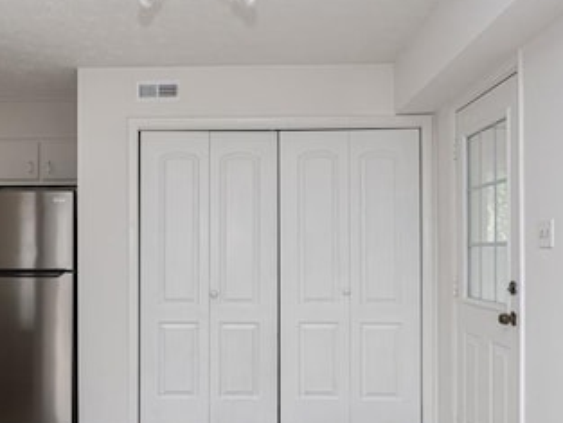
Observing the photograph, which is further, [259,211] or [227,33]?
[259,211]

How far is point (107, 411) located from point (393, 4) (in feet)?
9.48

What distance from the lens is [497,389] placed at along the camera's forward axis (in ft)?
10.4

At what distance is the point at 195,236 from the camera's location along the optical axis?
420 cm

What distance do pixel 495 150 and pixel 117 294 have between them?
2.36 m

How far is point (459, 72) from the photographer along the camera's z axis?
10.9ft

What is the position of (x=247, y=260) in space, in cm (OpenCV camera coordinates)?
(-23, 32, 423)

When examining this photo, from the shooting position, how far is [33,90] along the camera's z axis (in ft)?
15.4

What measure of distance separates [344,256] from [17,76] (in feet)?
8.15

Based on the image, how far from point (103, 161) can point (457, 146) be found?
2.16m

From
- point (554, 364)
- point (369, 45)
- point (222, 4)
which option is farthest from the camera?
point (369, 45)

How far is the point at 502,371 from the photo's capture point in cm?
312

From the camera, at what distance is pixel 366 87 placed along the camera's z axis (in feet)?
14.0

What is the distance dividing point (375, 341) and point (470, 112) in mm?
1544

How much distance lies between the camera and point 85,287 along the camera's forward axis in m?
4.05

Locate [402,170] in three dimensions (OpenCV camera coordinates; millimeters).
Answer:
(764, -259, 4310)

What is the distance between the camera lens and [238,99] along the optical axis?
4.22 meters

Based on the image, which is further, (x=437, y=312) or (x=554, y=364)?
(x=437, y=312)

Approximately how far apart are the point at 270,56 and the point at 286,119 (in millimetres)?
416

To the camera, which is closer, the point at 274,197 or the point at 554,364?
the point at 554,364

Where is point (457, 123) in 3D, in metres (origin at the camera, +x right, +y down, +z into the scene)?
(0.99, -0.49, 3.85)

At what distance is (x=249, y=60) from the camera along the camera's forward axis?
410 centimetres

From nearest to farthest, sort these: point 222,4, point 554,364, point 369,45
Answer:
point 554,364, point 222,4, point 369,45
